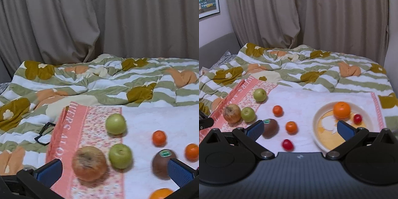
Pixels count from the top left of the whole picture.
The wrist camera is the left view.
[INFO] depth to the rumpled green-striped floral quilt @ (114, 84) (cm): 99
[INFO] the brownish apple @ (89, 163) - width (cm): 7
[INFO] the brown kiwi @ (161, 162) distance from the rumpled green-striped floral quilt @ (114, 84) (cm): 76
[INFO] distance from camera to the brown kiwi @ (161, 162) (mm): 309
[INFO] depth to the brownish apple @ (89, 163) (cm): 30
